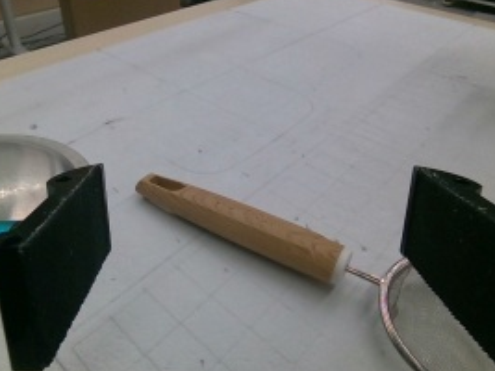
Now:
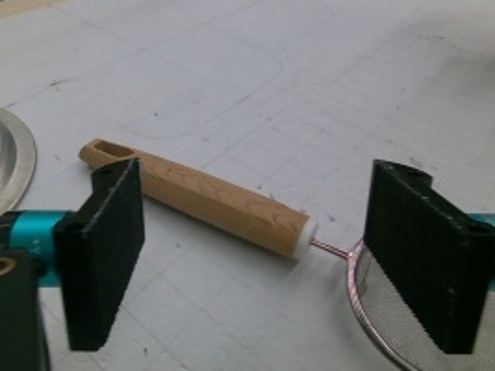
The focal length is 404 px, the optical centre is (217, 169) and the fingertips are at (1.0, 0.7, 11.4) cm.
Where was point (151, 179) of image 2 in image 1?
[200, 210]
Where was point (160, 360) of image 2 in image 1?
[215, 370]
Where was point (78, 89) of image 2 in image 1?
[130, 128]
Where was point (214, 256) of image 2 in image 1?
[258, 280]
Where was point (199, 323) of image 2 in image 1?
[248, 339]
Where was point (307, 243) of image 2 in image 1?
[342, 270]
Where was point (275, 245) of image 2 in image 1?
[314, 271]
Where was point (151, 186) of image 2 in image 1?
[200, 216]
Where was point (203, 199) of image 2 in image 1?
[248, 229]
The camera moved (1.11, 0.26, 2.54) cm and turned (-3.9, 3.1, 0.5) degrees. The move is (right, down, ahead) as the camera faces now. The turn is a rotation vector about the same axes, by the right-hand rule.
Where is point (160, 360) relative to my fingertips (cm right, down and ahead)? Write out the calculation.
Match in image 1: (215, 370)
Lens distortion: small
Corrected for the turn = (215, 370) rotated by (3.9, -3.1, -0.5) degrees = (195, 337)
Parallax in x = 195 - 160 = 35 px
Pixels from centre = 195 - 217 = -22 px
Depth = (focal length * move right - pixels from centre * move ahead) / parallax = (404 * 1.11 - (-22) * 2.54) / 35 = (448.44 - (-55.88)) / 35 = 504.32 / 35 = 14.4 cm
Right of the camera = (x - centre x) * depth / focal length = (160 - 217) * 14.4 / 404 = -2.0 cm
Down from the camera = (y - centre y) * depth / focal length = (360 - 169) * 14.4 / 404 = 6.8 cm
Offset = (right, down, depth) - fingertips = (-2.0, 6.8, 14.4) - (1.0, 0.7, 11.4) = (-3.0, 6.1, 3.0) cm
Between the fingers? no
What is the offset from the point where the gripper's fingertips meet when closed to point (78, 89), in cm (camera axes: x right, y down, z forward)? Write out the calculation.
Match in image 1: (130, 128)
Lens distortion: small
Corrected for the turn = (130, 128) rotated by (3.9, -3.1, -0.5) degrees = (105, 100)
Parallax in x = 105 - 78 = 27 px
Pixels from centre = 105 - 217 = -112 px
Depth = (focal length * move right - pixels from centre * move ahead) / parallax = (404 * 1.11 - (-112) * 2.54) / 27 = (448.44 - (-284.48)) / 27 = 732.92 / 27 = 27.1 cm
Right of the camera = (x - centre x) * depth / focal length = (78 - 217) * 27.1 / 404 = -9.3 cm
Down from the camera = (y - centre y) * depth / focal length = (89 - 169) * 27.1 / 404 = -5.4 cm
Offset = (right, down, depth) - fingertips = (-9.3, -5.4, 27.1) - (1.0, 0.7, 11.4) = (-10.3, -6.1, 15.7) cm
Between the fingers? no
